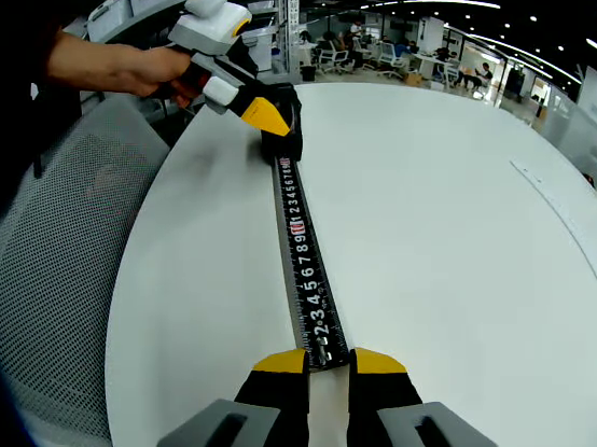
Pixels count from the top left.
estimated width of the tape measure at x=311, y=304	2.7 centimetres
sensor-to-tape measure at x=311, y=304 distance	13.3 centimetres
